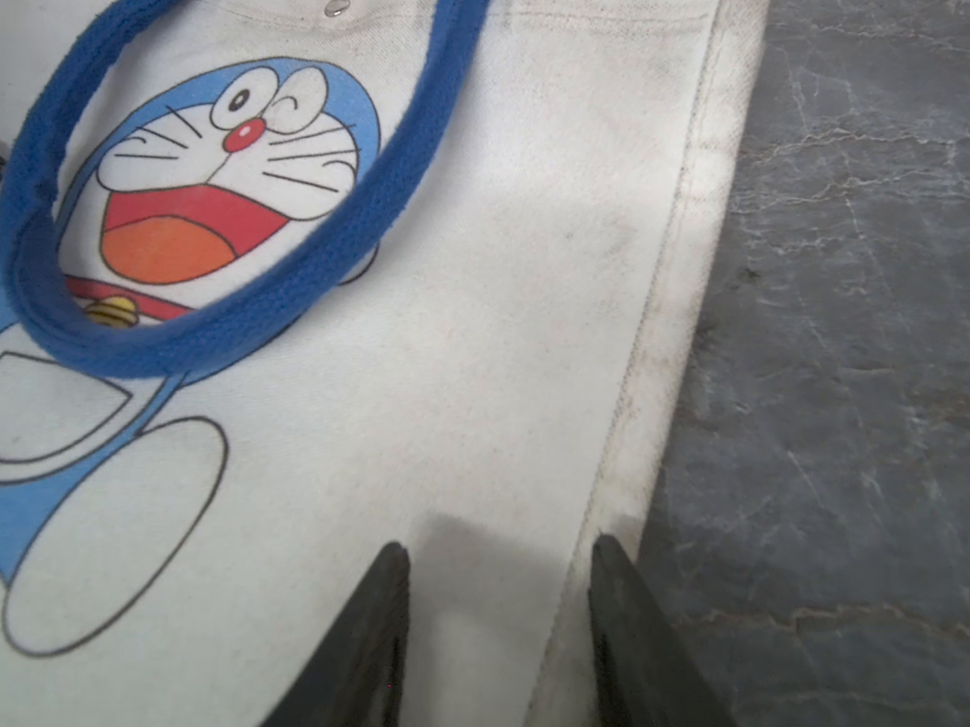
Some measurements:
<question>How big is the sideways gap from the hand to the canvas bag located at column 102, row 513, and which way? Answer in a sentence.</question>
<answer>With respect to the gripper tips, the lateral displacement of the canvas bag located at column 102, row 513 is 9.3cm to the left.</answer>
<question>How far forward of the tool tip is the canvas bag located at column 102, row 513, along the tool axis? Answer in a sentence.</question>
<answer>Depth-wise, along the approach, the canvas bag located at column 102, row 513 lies in front of the fingers by 1.6cm.</answer>
